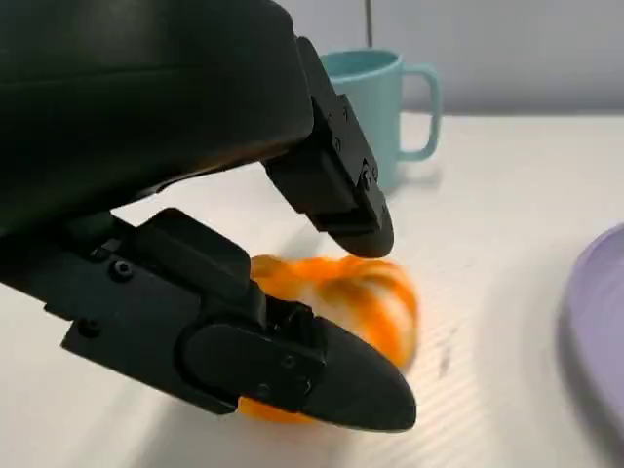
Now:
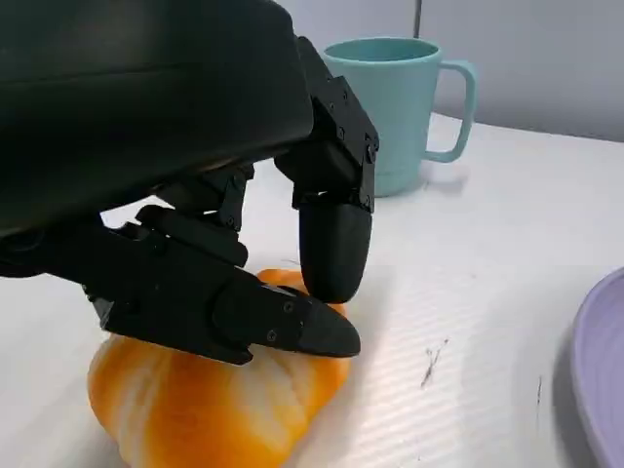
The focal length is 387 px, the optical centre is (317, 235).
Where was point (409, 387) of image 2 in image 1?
[427, 381]
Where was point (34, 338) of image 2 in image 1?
[57, 398]
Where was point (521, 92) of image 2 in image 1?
[477, 81]
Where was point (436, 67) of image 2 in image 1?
[399, 75]
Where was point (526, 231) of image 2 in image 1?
[506, 214]
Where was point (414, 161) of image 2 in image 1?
[391, 162]
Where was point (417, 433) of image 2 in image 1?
[444, 422]
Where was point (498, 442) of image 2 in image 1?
[518, 416]
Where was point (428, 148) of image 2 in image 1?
[402, 148]
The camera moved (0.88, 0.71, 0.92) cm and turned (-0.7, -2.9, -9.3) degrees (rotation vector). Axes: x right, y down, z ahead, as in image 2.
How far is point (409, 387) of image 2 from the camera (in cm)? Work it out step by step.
In image 1: (427, 381)
Lens distortion: small
With the camera's turn undone = (427, 381) rotated by (0.7, 2.9, 9.3) degrees = (423, 395)
Shift in x = 423 - 409 = 14 px
Pixels from centre = 423 - 317 = 106 px
Depth = (focal length * move right - pixels from centre * move ahead) / shift = (387 * 0.88 - 106 * 0.92) / 14 = (340.56 - 97.52) / 14 = 243.04 / 14 = 17.4 cm
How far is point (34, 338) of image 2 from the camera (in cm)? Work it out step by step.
In image 1: (57, 398)
Lens distortion: small
With the camera's turn undone = (57, 398) rotated by (0.7, 2.9, 9.3) degrees = (64, 346)
Shift in x = 64 - 34 = 30 px
Pixels from centre = 64 - 317 = -253 px
Depth = (focal length * move right - pixels from centre * move ahead) / shift = (387 * 0.88 - (-253) * 0.92) / 30 = (340.56 - (-232.76)) / 30 = 573.32 / 30 = 19.1 cm
